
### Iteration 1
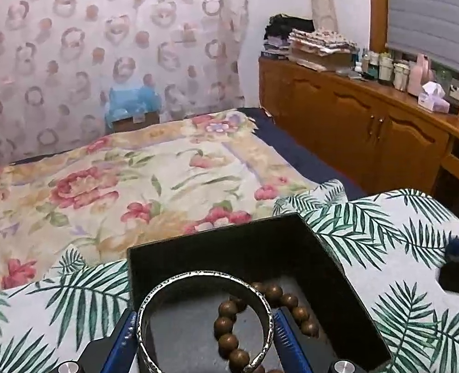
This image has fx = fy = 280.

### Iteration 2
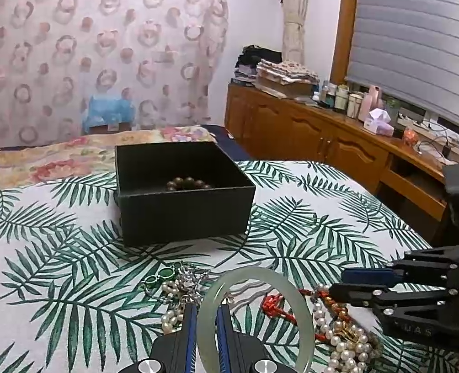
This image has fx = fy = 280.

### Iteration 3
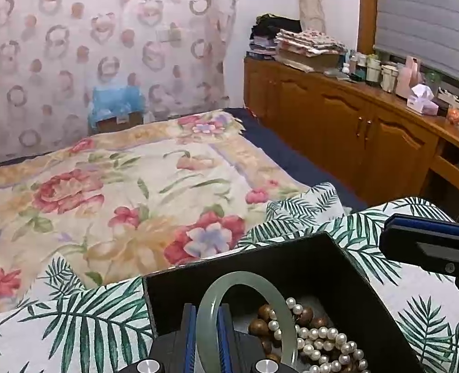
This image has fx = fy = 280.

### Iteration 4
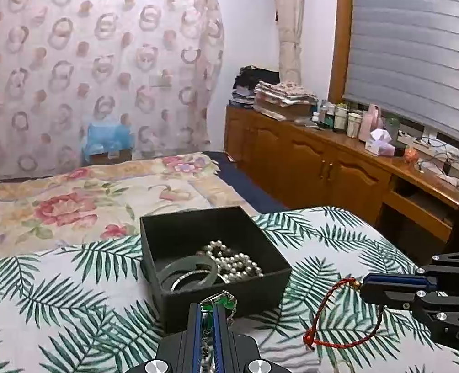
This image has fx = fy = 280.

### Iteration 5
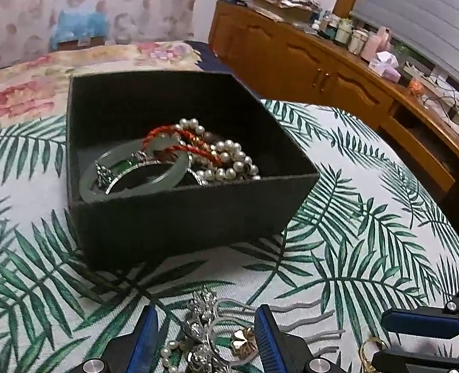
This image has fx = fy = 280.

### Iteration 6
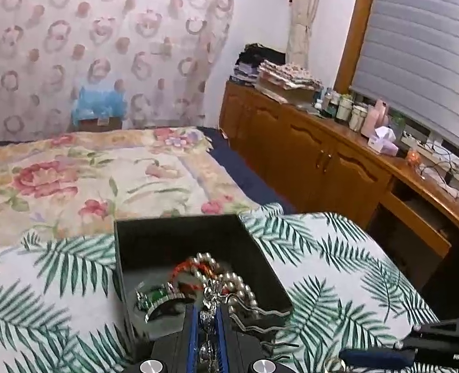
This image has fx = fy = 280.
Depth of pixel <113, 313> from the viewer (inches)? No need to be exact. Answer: 9
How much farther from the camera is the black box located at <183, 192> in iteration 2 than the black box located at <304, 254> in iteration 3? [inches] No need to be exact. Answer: 2
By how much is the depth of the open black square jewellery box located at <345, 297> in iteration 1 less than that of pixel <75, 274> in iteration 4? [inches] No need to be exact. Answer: 5
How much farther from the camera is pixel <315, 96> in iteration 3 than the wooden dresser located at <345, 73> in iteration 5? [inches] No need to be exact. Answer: 13
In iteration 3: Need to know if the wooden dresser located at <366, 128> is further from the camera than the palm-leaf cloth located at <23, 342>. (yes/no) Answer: yes
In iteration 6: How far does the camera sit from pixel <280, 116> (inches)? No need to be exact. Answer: 69
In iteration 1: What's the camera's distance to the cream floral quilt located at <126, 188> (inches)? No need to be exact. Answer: 35
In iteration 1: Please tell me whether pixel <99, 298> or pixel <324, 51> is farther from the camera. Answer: pixel <324, 51>
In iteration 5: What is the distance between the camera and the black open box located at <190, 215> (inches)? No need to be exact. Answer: 5
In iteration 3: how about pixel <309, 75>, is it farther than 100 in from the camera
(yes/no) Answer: no
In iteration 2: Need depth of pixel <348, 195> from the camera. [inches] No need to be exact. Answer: 17
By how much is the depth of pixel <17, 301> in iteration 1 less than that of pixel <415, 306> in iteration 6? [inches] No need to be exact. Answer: 5
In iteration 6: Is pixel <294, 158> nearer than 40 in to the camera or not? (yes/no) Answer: no
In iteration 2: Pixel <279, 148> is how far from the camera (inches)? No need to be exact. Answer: 74
